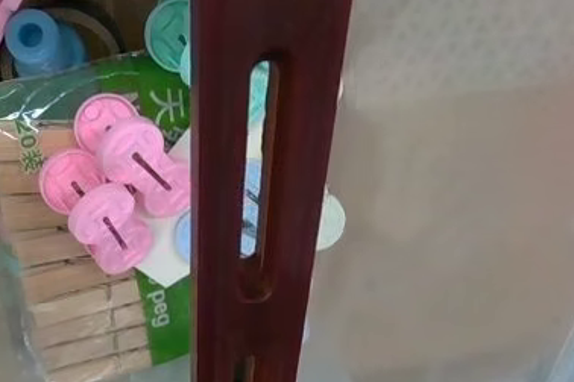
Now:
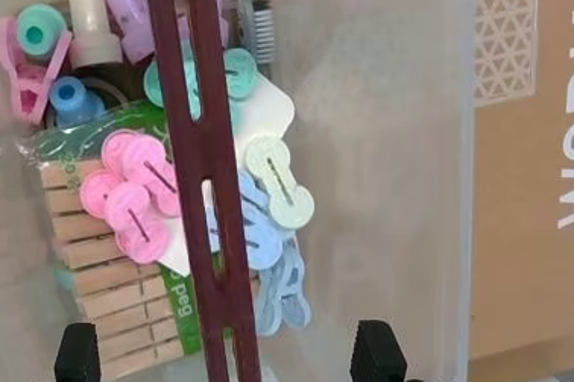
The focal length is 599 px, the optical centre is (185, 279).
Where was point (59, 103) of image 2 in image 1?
[20, 51]
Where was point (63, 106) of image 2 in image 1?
[25, 56]
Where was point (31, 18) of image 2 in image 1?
out of view
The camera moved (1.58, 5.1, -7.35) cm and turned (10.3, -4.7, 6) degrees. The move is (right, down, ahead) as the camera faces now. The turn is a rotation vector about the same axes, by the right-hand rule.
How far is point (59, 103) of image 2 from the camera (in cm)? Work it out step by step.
In image 1: (20, 51)
Lens distortion: small
With the camera's turn undone = (20, 51) rotated by (-10.3, 4.7, -6) degrees = (62, 185)
Disparity in y = 185 − 103 = 82 px
Pixels from centre = 185 − 279 = -94 px
Depth = (focal length × move down − pixels from centre × move ahead) ÷ disparity = (599 × 5.1 − (-94) × (-7.35)) ÷ 82 = (3054.9 − 690.9) ÷ 82 = 2364 ÷ 82 = 28.8 cm
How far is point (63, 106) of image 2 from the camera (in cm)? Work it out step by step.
In image 1: (25, 56)
Lens distortion: small
With the camera's turn undone = (25, 56) rotated by (-10.3, 4.7, -6) degrees = (67, 189)
Disparity in y = 189 − 106 = 83 px
Pixels from centre = 189 − 279 = -90 px
Depth = (focal length × move down − pixels from centre × move ahead) ÷ disparity = (599 × 5.1 − (-90) × (-7.35)) ÷ 83 = (3054.9 − 661.5) ÷ 83 = 2393.4 ÷ 83 = 28.8 cm
